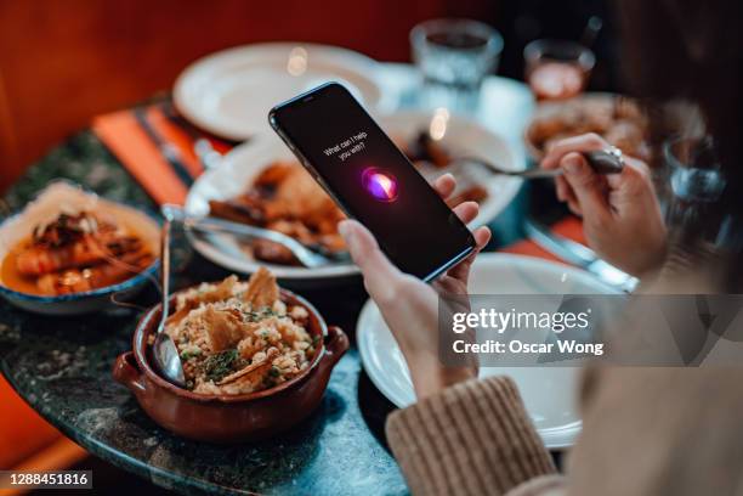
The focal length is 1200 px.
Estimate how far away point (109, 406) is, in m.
0.804
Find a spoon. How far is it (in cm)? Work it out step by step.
Pixel: (250, 234)
Endpoints: (163, 207), (340, 260)
Span in pixels = √((340 - 163)² + (260 - 207)²) = 185 px
Physical span ≈ 14.6 cm
Depth = focal length · physical span / span in pixels = 1200 · 14.6 / 185 = 94.7 cm
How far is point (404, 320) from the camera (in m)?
0.718
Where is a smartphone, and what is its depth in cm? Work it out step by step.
Pixel: (373, 180)
Endpoints: (295, 97), (453, 265)
Span in pixels = √((453 - 295)² + (265 - 97)²) = 231 px
Physical span ≈ 14.9 cm
Depth = focal length · physical span / span in pixels = 1200 · 14.9 / 231 = 77.4 cm
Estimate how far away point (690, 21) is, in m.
0.634
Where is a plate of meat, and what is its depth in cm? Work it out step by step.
Pixel: (316, 214)
Endpoints: (189, 234), (512, 151)
Span in pixels = √((512 - 189)² + (234 - 151)²) = 333 px
Physical span ≈ 28.3 cm
Depth = focal length · physical span / span in pixels = 1200 · 28.3 / 333 = 102.0 cm
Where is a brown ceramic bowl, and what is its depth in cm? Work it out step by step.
Pixel: (230, 406)
Endpoints: (115, 379), (329, 377)
Span in pixels = √((329 - 115)² + (379 - 377)²) = 214 px
Physical span ≈ 13.5 cm
Depth = focal length · physical span / span in pixels = 1200 · 13.5 / 214 = 75.7 cm
